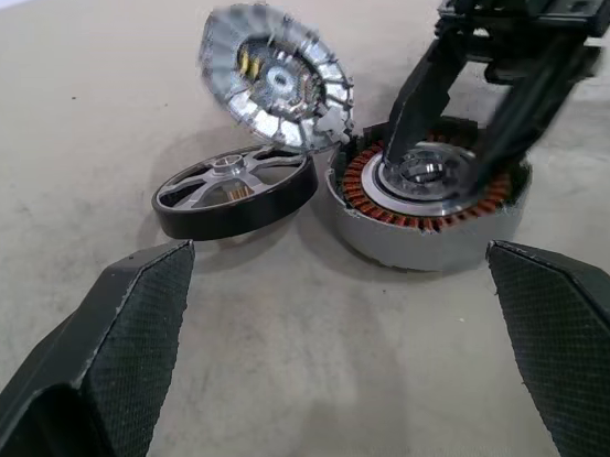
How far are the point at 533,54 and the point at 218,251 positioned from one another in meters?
0.17

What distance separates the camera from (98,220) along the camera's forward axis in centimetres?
23.7

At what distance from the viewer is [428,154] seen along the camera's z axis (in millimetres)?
212

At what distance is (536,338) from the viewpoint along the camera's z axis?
0.275 ft

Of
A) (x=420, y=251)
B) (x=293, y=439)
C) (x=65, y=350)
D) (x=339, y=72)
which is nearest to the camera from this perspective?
(x=65, y=350)

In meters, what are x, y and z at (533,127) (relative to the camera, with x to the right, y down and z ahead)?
(0.090, -0.040, 0.170)

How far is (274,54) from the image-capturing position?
223 millimetres

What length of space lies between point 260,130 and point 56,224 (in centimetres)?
13.3

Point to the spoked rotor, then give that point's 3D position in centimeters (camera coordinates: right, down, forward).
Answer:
[236,188], at (-3.1, -1.8, 19.8)

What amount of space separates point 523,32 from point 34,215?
266 millimetres

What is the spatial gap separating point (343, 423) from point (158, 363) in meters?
0.09

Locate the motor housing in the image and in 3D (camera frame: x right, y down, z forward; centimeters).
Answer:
(430, 209), at (5.4, -0.8, 18.5)

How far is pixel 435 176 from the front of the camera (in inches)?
7.87

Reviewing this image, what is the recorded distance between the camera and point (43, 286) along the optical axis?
0.675ft

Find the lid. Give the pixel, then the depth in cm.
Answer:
[276, 76], 21.9 cm

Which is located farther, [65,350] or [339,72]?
[339,72]

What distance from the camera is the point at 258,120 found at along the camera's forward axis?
19.6 centimetres

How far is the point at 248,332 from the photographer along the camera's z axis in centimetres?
17.7

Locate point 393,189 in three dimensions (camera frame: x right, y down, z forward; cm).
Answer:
(4.0, -1.7, 19.8)

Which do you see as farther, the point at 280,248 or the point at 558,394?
the point at 280,248
